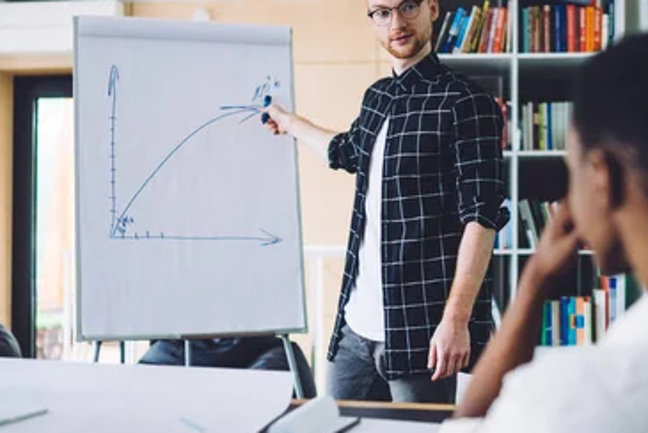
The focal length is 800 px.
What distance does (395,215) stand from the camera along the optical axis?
174 centimetres

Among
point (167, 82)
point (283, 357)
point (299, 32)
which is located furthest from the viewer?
point (299, 32)

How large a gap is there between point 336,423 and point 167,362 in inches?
92.9

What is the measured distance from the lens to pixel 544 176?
12.1ft

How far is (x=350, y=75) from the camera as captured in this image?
4.66 metres

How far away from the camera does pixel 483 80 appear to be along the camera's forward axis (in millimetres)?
3864

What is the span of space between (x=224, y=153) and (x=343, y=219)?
2.71 metres

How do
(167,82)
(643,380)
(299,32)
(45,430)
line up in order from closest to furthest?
1. (643,380)
2. (45,430)
3. (167,82)
4. (299,32)

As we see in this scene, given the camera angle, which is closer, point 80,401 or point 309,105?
point 80,401

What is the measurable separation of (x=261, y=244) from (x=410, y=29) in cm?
63

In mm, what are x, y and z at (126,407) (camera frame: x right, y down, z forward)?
(-300, 292, 1244)

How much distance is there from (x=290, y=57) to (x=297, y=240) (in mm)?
481

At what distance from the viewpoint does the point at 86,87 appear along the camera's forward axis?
195 centimetres

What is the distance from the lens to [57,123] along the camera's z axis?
520 centimetres

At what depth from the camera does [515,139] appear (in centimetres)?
346

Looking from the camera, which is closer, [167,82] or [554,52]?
[167,82]

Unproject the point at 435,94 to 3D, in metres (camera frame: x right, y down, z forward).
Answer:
(0.25, -0.27, 1.74)

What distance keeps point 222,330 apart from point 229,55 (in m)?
0.70

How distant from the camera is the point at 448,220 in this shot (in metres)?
1.74

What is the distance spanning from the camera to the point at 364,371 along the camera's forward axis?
1774 mm

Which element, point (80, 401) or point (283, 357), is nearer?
point (80, 401)

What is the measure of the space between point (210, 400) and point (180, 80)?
3.26 feet

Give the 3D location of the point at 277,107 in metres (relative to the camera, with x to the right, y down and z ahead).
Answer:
(-0.12, -0.28, 2.04)
